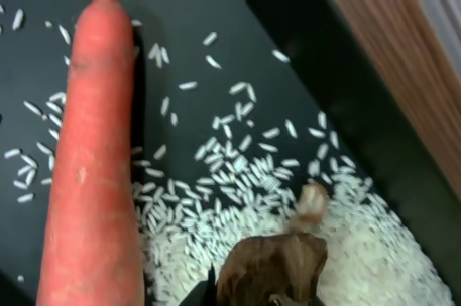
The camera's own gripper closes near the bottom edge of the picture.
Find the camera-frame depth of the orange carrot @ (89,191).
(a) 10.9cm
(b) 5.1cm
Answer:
a
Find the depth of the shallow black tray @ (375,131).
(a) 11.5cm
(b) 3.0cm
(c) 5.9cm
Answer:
a
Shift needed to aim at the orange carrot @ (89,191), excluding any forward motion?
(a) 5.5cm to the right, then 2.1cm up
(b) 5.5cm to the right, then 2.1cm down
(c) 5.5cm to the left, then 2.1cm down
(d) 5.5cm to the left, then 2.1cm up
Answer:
d
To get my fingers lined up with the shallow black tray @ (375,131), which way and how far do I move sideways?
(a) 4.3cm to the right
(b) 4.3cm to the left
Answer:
a
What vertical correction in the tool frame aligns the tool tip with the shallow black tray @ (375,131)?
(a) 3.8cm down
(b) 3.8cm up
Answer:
b
